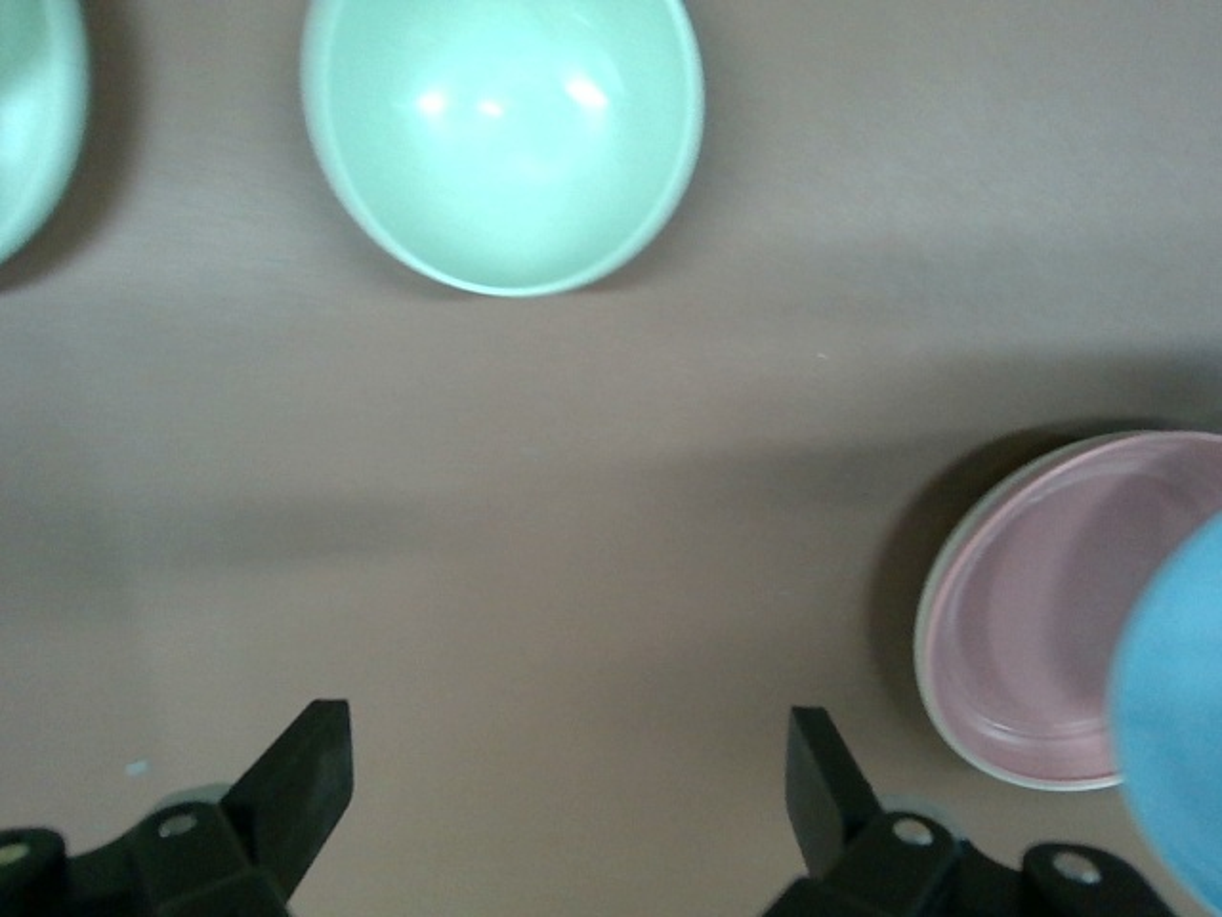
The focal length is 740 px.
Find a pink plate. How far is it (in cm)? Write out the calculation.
Position in the image: (1037, 581)
Edges: (988, 771), (1117, 434)
Size in the image = √((1117 - 988)² + (771 - 434)²) = 361 px
True size ≈ 17.9 cm
Depth = focal length · true size / size in the image = 740 · 17.9 / 361 = 36.7 cm
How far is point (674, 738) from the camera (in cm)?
39.1
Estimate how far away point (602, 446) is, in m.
0.35
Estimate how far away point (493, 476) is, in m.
0.35
